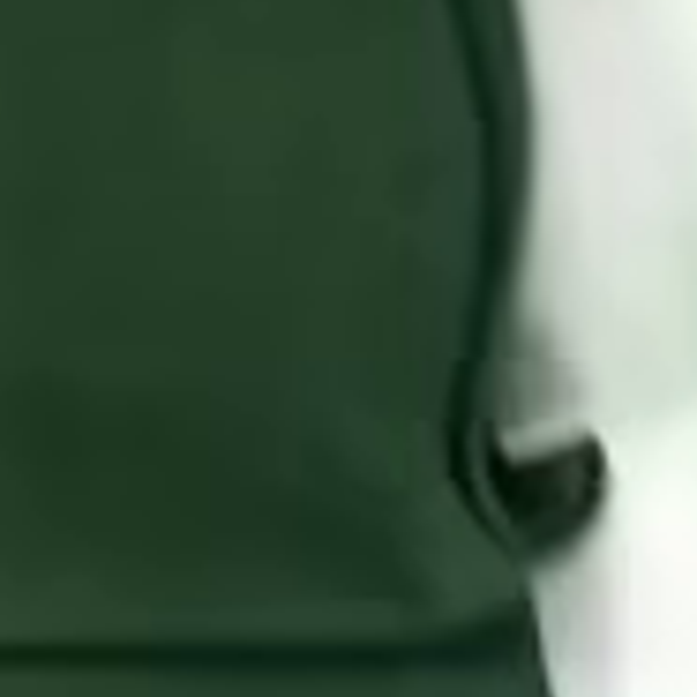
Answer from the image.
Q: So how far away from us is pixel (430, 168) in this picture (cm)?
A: 26 centimetres.
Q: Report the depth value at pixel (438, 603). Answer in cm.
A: 29 centimetres.
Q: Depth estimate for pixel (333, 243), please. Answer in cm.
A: 27 centimetres.
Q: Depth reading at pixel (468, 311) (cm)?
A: 27 centimetres.
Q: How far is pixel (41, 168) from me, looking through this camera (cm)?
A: 29 centimetres.
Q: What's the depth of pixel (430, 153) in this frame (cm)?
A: 26 centimetres.
